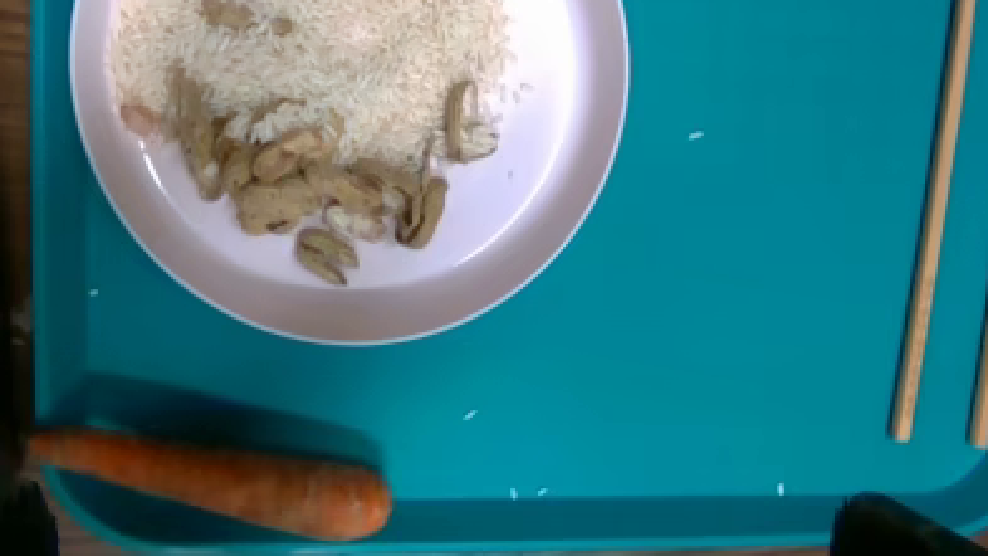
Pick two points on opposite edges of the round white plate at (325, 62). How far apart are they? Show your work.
True size ≈ 18.5 cm
Edges: (71, 62), (627, 62)
Size in pixels = 627 - 71 = 556 px
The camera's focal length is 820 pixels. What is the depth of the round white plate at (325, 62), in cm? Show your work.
Distance = focal length · true size / size in pixels = 820 · 18.5 / 556 = 27.3 cm
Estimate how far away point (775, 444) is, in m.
0.343
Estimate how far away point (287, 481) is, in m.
0.287
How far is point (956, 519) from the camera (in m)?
0.352
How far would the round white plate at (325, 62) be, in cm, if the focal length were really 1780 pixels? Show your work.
Distance = focal length · true size / size in pixels = 1780 · 18.5 / 556 = 59.2 cm
